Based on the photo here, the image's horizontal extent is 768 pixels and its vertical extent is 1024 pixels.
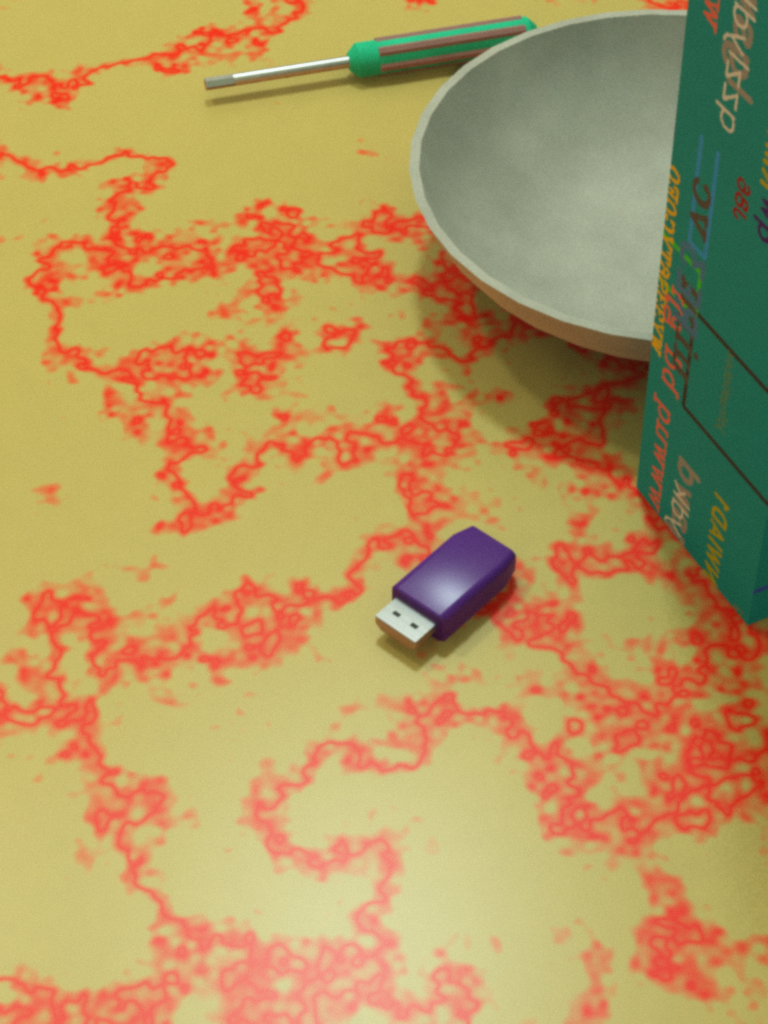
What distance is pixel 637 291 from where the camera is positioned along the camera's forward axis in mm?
650

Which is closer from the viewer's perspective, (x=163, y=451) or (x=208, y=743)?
(x=208, y=743)

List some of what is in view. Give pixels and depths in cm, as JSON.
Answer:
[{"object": "screwdriver", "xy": [397, 52], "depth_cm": 72.7}]

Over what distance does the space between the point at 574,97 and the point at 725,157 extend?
0.211 m

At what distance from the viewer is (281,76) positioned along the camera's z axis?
725 millimetres

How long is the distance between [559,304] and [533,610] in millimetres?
119

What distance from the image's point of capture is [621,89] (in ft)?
2.286

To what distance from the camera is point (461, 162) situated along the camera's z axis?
66.6 centimetres

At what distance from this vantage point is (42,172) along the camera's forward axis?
2.299ft

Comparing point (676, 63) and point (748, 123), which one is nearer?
point (748, 123)

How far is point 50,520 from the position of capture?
594 millimetres

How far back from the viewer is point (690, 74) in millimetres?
491

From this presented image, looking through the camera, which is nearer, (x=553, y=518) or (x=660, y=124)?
(x=553, y=518)

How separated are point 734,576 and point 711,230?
10.0 cm

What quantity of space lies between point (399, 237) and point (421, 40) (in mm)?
92

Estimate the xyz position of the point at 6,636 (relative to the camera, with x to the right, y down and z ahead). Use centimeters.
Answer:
(-10.1, 3.3, 56.5)

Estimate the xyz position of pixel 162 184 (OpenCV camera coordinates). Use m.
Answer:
(-0.073, -0.108, 0.696)

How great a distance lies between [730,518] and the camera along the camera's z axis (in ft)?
1.806
